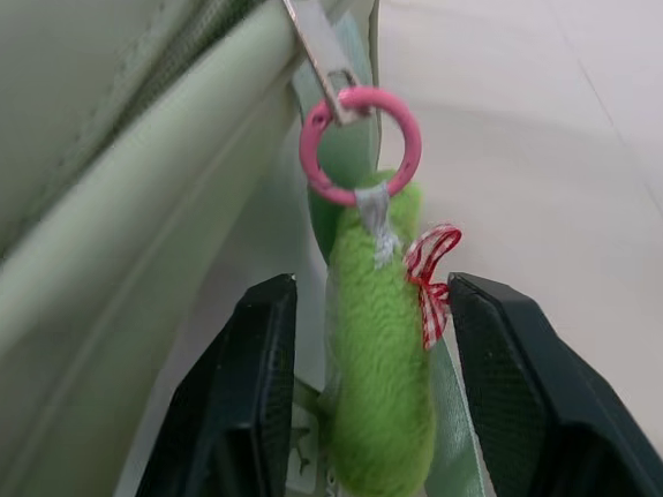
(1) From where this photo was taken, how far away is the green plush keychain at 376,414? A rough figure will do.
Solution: 0.08 metres
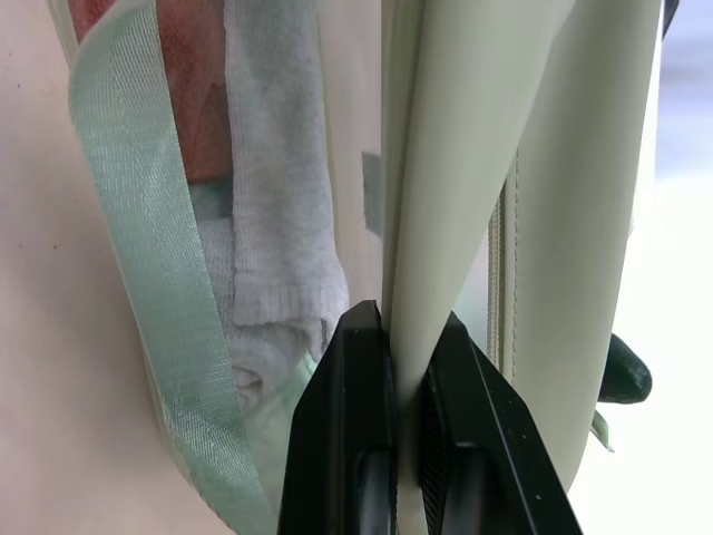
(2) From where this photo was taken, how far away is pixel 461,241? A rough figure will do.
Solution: 0.07 metres
